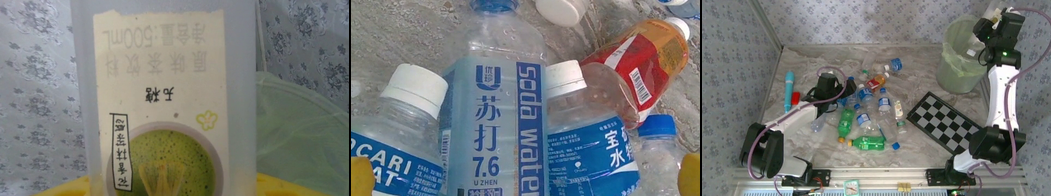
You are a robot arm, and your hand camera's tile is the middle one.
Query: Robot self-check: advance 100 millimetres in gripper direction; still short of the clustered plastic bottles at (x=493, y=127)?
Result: No.
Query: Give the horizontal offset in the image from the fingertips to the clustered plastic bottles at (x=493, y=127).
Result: 15 millimetres left.
